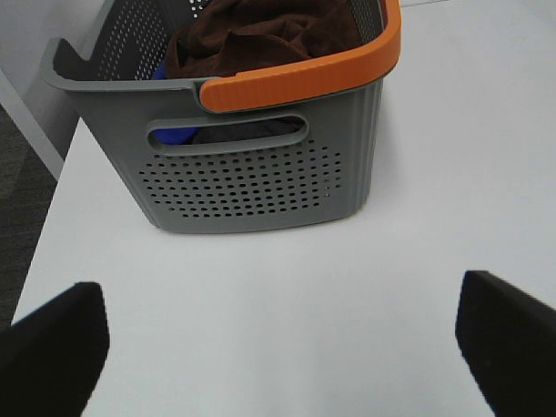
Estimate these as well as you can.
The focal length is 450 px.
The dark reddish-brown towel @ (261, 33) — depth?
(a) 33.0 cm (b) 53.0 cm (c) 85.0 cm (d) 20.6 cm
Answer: b
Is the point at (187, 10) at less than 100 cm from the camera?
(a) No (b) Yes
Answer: b
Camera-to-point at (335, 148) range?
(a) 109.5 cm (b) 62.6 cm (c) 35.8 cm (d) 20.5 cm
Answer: c
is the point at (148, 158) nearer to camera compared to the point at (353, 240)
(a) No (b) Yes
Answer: b
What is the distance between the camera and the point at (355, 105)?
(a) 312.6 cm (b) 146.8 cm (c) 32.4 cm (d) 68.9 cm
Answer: c
